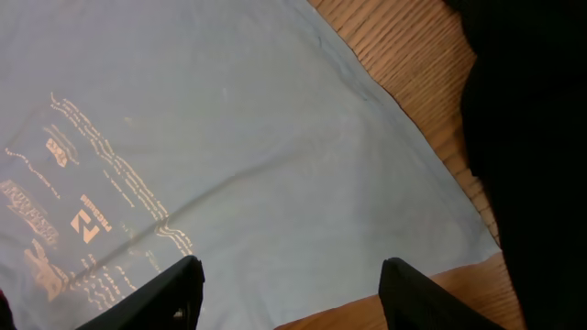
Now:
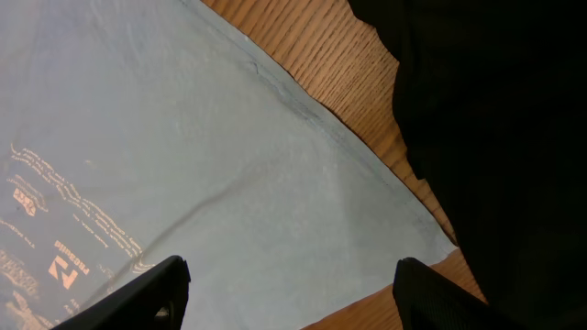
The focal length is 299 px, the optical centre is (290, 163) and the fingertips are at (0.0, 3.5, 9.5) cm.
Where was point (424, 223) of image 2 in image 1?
[469, 222]
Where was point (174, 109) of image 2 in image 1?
[226, 76]
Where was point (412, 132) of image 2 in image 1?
[474, 127]
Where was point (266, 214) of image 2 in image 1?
[302, 194]
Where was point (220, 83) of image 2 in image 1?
[279, 54]
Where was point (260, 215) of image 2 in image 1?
[295, 194]
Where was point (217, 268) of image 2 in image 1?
[243, 242]
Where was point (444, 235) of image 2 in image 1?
[490, 236]
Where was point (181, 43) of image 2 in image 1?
[244, 8]
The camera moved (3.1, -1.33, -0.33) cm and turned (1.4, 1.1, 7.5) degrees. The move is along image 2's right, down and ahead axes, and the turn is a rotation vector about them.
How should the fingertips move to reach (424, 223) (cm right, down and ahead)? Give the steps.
Match in image 1: (469, 222)
Lens distortion: small
Corrected for the turn = (469, 222) rotated by (-1.4, -1.1, -7.5) degrees = (469, 206)
Parallax in x = 469 - 424 = 45 px
Pixels from centre = 469 - 290 = 179 px
Depth = (focal length * move right - pixels from centre * move ahead) / parallax = (299 * 3.1 - 179 * (-0.33)) / 45 = (926.9 - (-59.07)) / 45 = 985.97 / 45 = 21.9 cm
Right of the camera = (x - centre x) * depth / focal length = (424 - 290) * 21.9 / 299 = 9.8 cm
Down from the camera = (y - centre y) * depth / focal length = (223 - 163) * 21.9 / 299 = 4.4 cm
Offset = (right, down, depth) - fingertips = (9.8, 4.4, 21.9) - (0.0, 3.5, 9.5) = (9.8, 0.9, 12.4) cm
If I closed now, would that point be between the fingertips? no
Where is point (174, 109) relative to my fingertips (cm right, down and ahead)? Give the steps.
Match in image 1: (226, 76)
Lens distortion: small
Corrected for the turn = (226, 76) rotated by (-1.4, -1.1, -7.5) degrees = (210, 93)
Parallax in x = 210 - 174 = 36 px
Pixels from centre = 210 - 290 = -80 px
Depth = (focal length * move right - pixels from centre * move ahead) / parallax = (299 * 3.1 - (-80) * (-0.33)) / 36 = (926.9 - 26.4) / 36 = 900.5 / 36 = 25.0 cm
Right of the camera = (x - centre x) * depth / focal length = (174 - 290) * 25.0 / 299 = -9.7 cm
Down from the camera = (y - centre y) * depth / focal length = (109 - 163) * 25.0 / 299 = -4.5 cm
Offset = (right, down, depth) - fingertips = (-9.7, -4.5, 25.0) - (0.0, 3.5, 9.5) = (-9.7, -8.0, 15.5) cm
If I closed now, would that point be between the fingertips? no
